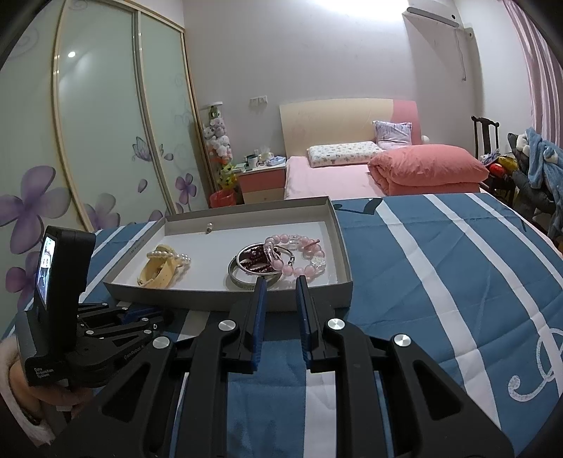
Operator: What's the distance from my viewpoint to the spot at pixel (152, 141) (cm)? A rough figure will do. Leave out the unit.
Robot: 130
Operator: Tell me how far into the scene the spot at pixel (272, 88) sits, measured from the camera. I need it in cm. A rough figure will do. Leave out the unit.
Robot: 183
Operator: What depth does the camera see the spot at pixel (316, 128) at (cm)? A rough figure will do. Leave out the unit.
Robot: 194
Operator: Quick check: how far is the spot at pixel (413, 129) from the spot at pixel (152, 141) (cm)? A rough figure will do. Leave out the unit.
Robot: 240
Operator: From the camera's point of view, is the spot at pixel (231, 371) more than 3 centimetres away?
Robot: yes
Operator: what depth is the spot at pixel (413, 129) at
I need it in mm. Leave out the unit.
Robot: 1791
